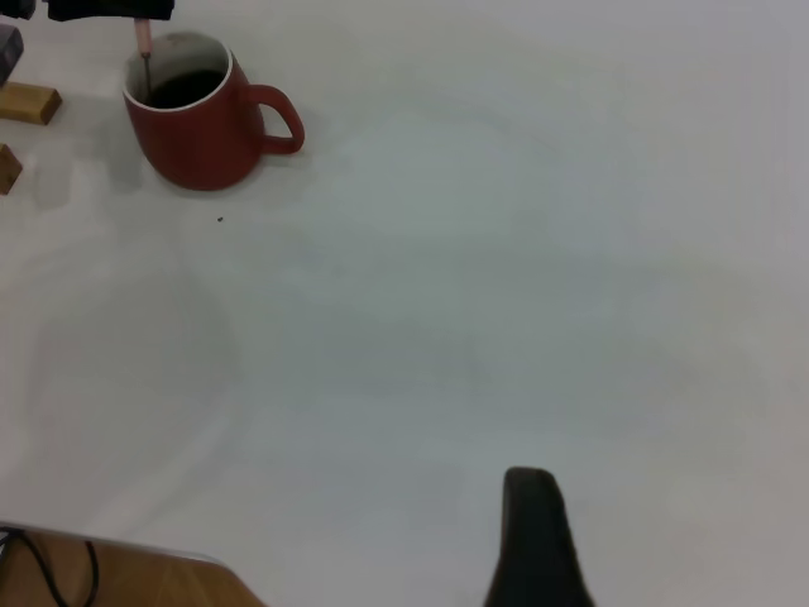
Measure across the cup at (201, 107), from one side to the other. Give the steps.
Physical span: about 9.3 cm
Edges: (138, 142), (249, 82)
Span in the image = sqrt((249 - 138)^2 + (142 - 82)^2) = 126 px
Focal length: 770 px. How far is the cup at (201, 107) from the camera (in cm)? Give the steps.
Depth = focal length * physical span / span in the image = 770 * 9.3 / 126 = 56.8 cm
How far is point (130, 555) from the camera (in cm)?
47.4
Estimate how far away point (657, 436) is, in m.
0.494
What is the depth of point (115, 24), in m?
0.709
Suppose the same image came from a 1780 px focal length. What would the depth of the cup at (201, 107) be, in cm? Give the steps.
Depth = focal length * physical span / span in the image = 1780 * 9.3 / 126 = 131.4 cm
